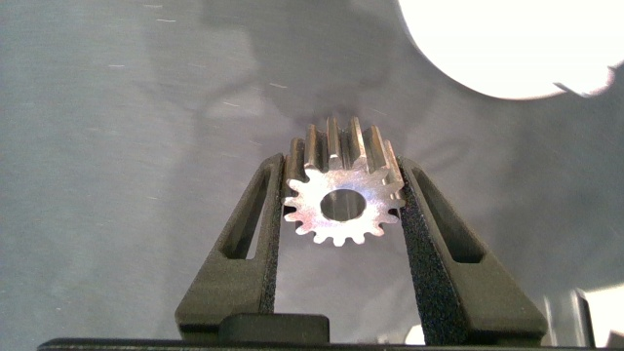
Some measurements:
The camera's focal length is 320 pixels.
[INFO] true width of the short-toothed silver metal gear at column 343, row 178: 0.037 meters.
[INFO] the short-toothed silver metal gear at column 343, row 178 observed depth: 0.101 meters.
